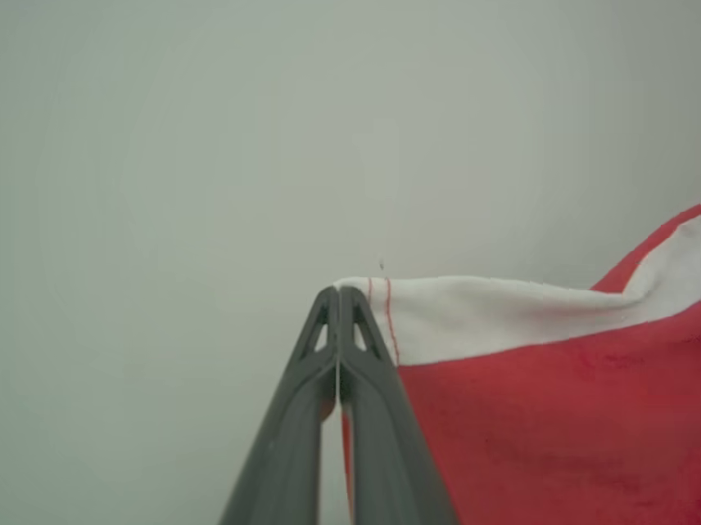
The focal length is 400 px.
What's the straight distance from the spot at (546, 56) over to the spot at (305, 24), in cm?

They're about 30.4 cm apart.

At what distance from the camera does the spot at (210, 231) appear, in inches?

Depth: 12.8 in.

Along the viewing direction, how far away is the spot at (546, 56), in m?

About 0.478 m from the camera.

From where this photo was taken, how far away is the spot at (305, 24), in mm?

Somewhere near 347 mm.

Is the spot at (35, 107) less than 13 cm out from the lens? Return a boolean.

false

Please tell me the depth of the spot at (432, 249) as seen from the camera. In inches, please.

I'd say 16.0 in.

